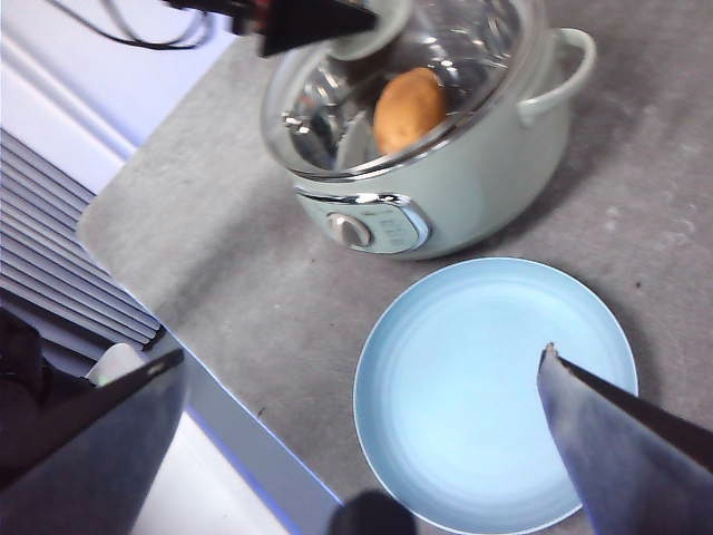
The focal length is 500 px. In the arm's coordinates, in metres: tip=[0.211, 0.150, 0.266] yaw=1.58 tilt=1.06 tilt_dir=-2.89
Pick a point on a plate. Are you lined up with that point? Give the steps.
Plate: pixel (457, 440)
Going straight down, the gripper lands at: (518, 524)
Error right in the image ~ -0.033 m
Error up in the image ~ 0.057 m
Image right, in the arm's axes = (cos(yaw), sin(yaw)) = (cos(1.58), sin(1.58)) = (-0.009, 1.000)
Image up, in the arm's axes = (-sin(yaw), cos(yaw)) = (-1.000, -0.009)
Move = error right * image right + error up * image up = -0.033 * (-0.009, 1.000) + 0.057 * (-1.000, -0.009) = (-0.057, -0.034) m
New position = tip + move = (0.211, 0.150) + (-0.057, -0.034) = (0.154, 0.116) m
Length of the move = sqrt((-0.057)**2 + (-0.034)**2) = 0.066 m
Lined up (within 0.02 m)? 0.066 >= 0.02, so no
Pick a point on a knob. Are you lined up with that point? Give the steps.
Knob: pixel (348, 229)
Going straight down, the gripper lands at: (518, 524)
Error right in the image ~ -0.083 m
Error up in the image ~ 0.203 m
Image right, in the arm's axes = (cos(yaw), sin(yaw)) = (cos(1.58), sin(1.58)) = (-0.009, 1.000)
Image up, in the arm's axes = (-sin(yaw), cos(yaw)) = (-1.000, -0.009)
Move = error right * image right + error up * image up = -0.083 * (-0.009, 1.000) + 0.203 * (-1.000, -0.009) = (-0.202, -0.085) m
New position = tip + move = (0.211, 0.150) + (-0.202, -0.085) = (0.009, 0.065) m
Length of the move = sqrt((-0.202)**2 + (-0.085)**2) = 0.219 m
Lined up (within 0.02 m)? 0.219 >= 0.02, so no
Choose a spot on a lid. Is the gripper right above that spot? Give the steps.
Lid: pixel (325, 88)
Going straight down, the gripper lands at: (518, 524)
Error right in the image ~ -0.096 m
Error up in the image ~ 0.355 m
Image right, in the arm's axes = (cos(yaw), sin(yaw)) = (cos(1.58), sin(1.58)) = (-0.009, 1.000)
Image up, in the arm's axes = (-sin(yaw), cos(yaw)) = (-1.000, -0.009)
Move = error right * image right + error up * image up = -0.096 * (-0.009, 1.000) + 0.355 * (-1.000, -0.009) = (-0.354, -0.099) m
New position = tip + move = (0.211, 0.150) + (-0.354, -0.099) = (-0.143, 0.051) m
Length of the move = sqrt((-0.354)**2 + (-0.099)**2) = 0.368 m
Lined up (within 0.02 m)? 0.368 >= 0.02, so no
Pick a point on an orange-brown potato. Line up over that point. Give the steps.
Orange-brown potato: pixel (412, 100)
Going straight down, the gripper lands at: (518, 524)
Error right in the image ~ -0.015 m
Error up in the image ~ 0.302 m
Image right, in the arm's axes = (cos(yaw), sin(yaw)) = (cos(1.58), sin(1.58)) = (-0.009, 1.000)
Image up, in the arm's axes = (-sin(yaw), cos(yaw)) = (-1.000, -0.009)
Move = error right * image right + error up * image up = -0.015 * (-0.009, 1.000) + 0.302 * (-1.000, -0.009) = (-0.302, -0.018) m
New position = tip + move = (0.211, 0.150) + (-0.302, -0.018) = (-0.091, 0.132) m
Length of the move = sqrt((-0.302)**2 + (-0.018)**2) = 0.303 m
Lined up already (within 0.02 m)? 0.303 >= 0.02, so no
